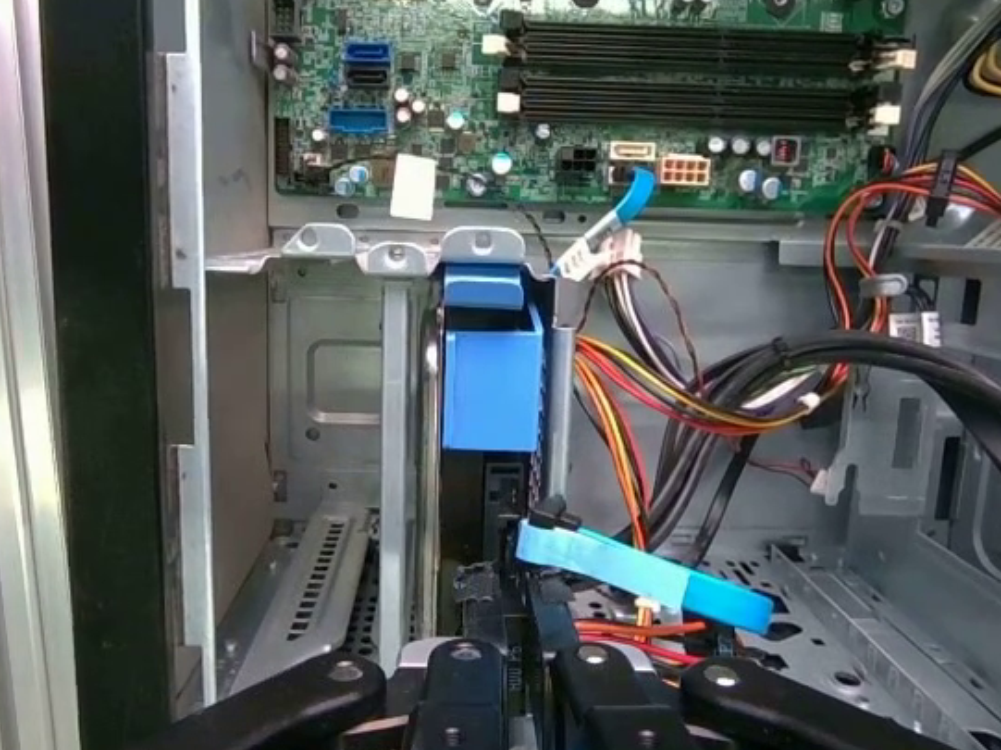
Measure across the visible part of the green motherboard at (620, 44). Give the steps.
True span ≈ 23.1 cm
Endpoints: (269, 37), (868, 50)
Span in the image = √((868 - 269)² + (50 - 37)²) = 599 px
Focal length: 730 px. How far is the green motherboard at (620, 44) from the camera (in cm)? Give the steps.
Distance = focal length × true span / span in the image = 730 × 23.1 / 599 = 28.2 cm
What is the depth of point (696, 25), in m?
0.28
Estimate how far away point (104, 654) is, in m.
0.15
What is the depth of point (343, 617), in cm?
23.0
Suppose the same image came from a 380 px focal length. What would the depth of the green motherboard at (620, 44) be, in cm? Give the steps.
Distance = focal length × true span / span in the image = 380 × 23.1 / 599 = 14.7 cm
